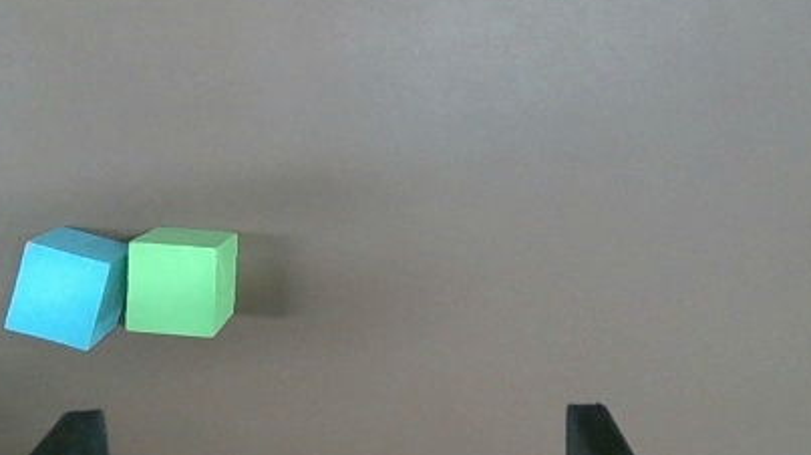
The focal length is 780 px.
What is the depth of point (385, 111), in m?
0.570
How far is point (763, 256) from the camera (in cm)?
57.5
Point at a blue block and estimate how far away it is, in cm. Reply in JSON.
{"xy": [71, 286], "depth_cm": 51.5}
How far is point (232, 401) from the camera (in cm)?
57.9
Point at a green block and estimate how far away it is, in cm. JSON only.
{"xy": [178, 266], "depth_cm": 51.3}
